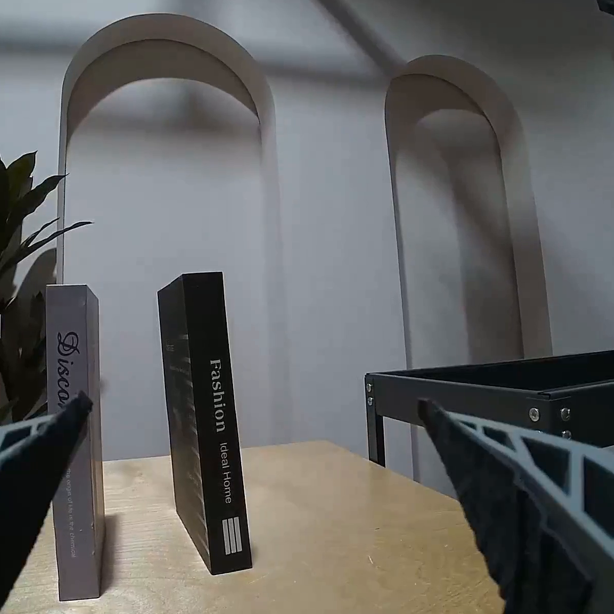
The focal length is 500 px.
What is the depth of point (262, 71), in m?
1.94
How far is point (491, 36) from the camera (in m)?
2.34
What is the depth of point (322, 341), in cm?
185.2
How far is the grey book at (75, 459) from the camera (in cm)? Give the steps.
Physical span ≈ 23.8 cm
Opposite edges: (70, 285), (79, 598)
Span in pixels = √((79 - 70)² + (598 - 285)²) = 313 px
Distance from the camera = focal length × physical span / span in pixels = 500 × 23.8 / 313 = 38.0 cm
